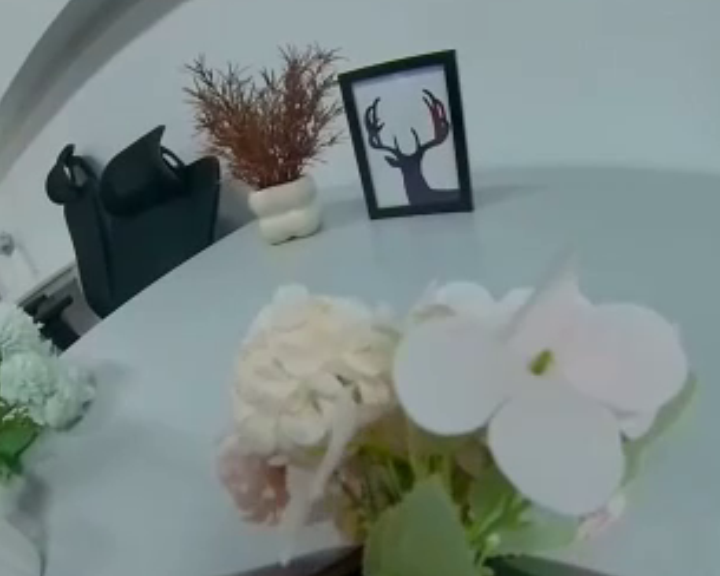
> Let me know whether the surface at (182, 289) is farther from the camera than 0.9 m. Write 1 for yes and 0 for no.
0
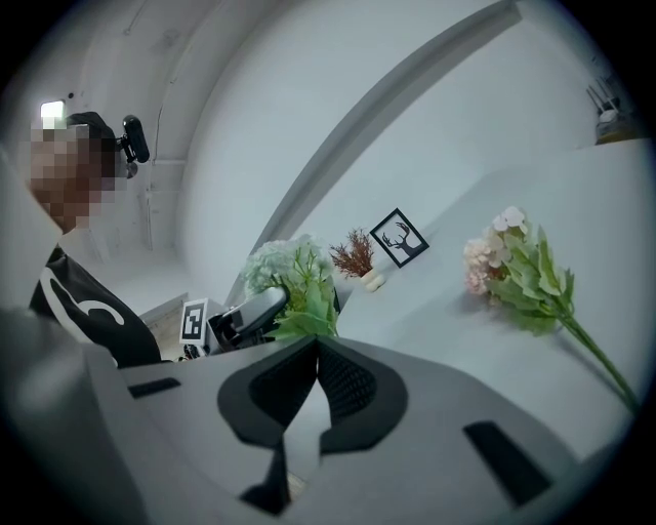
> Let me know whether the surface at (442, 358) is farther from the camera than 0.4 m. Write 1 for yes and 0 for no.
0
